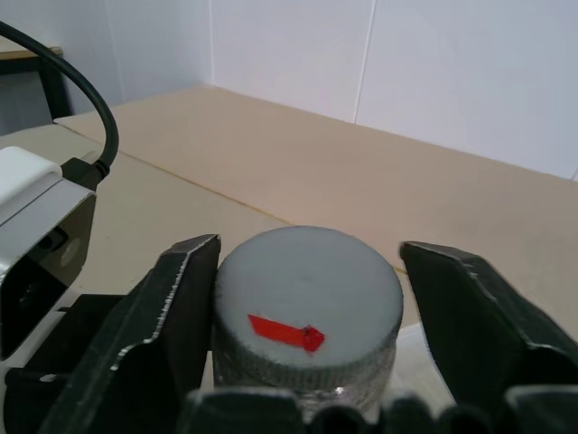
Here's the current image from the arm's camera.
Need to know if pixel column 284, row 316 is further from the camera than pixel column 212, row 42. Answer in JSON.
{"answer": false}

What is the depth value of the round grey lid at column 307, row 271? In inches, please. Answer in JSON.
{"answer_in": 3.4}

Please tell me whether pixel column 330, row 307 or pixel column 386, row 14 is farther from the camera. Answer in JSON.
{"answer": "pixel column 386, row 14"}

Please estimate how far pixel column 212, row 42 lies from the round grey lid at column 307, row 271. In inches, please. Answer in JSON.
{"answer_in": 35.1}

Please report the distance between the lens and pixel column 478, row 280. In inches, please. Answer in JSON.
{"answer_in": 2.7}

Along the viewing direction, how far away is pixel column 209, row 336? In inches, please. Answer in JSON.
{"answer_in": 3.2}

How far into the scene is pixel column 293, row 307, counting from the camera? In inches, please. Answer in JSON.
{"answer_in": 3.1}

